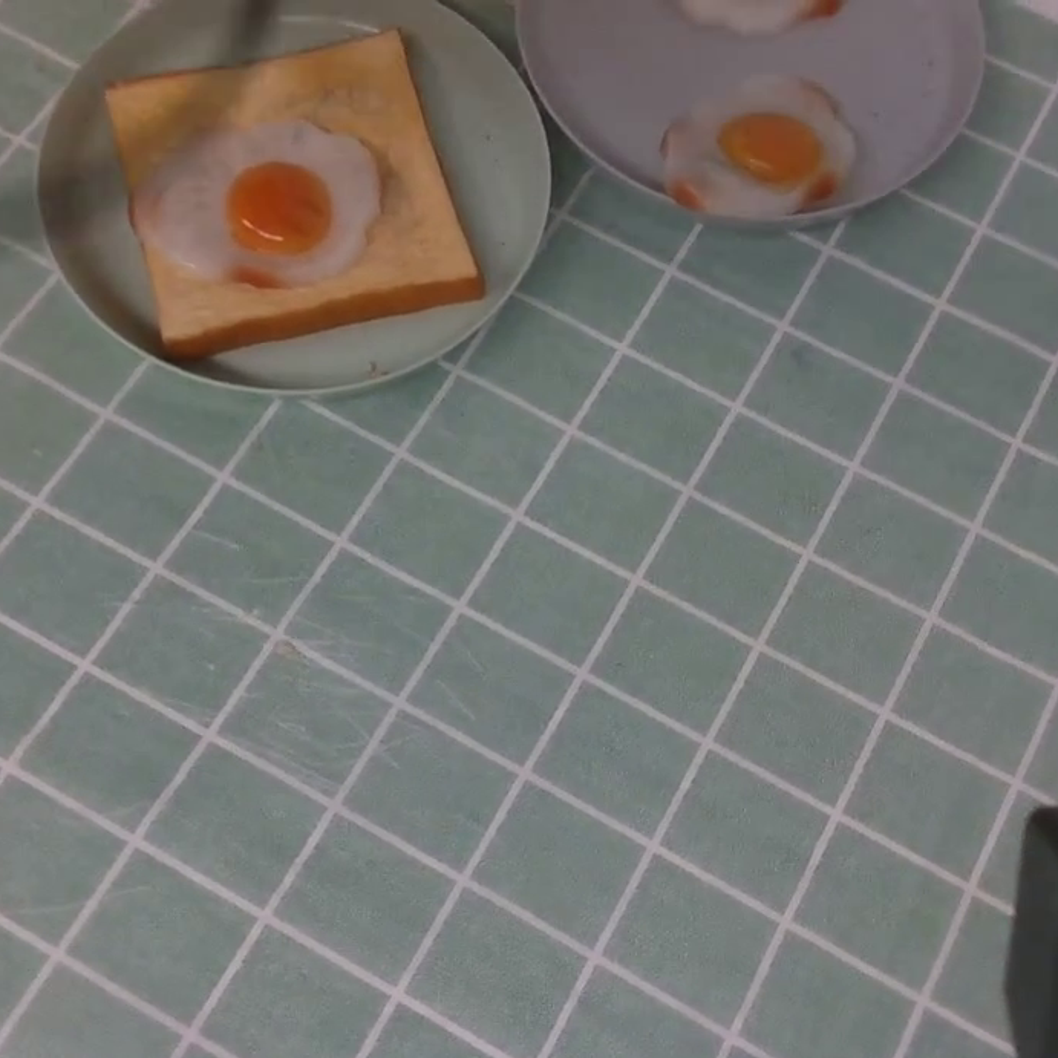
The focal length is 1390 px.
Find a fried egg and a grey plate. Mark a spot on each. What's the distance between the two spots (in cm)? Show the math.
Fried egg: pixel (254, 208), depth ≈ 50.5 cm
Grey plate: pixel (486, 124), depth ≈ 54.7 cm
Offset in the image plane ≈ 9.3 cm
Depth offset = 54.7 − 50.5 = 4.2 cm
Distance = √(offset in the image plane² + depth offset²) = √(9.3² + 4.2²) = 10.2 cm
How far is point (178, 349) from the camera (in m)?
0.50
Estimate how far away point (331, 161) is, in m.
0.52
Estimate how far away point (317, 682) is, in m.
0.47
